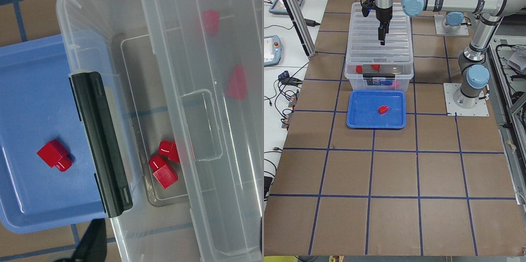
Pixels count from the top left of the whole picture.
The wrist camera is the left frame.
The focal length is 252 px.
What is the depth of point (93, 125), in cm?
28.6
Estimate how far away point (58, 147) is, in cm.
46.1
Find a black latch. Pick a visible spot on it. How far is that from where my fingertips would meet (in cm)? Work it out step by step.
Where the fingertips would meet: pixel (181, 222), depth ≈ 16.0 cm
Black latch: pixel (103, 148), depth ≈ 29.1 cm
Forward = object depth - fingertip depth = 29.1 - 16.0 = 13.1 cm
Right of the fingertips ≈ -8.0 cm
Down from the fingertips ≈ -3.8 cm
Total distance = √(forward² + right² + down²) = √(13.1² + (-8.0)² + (-3.8)²) = 15.8 cm
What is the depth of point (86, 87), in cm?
28.3
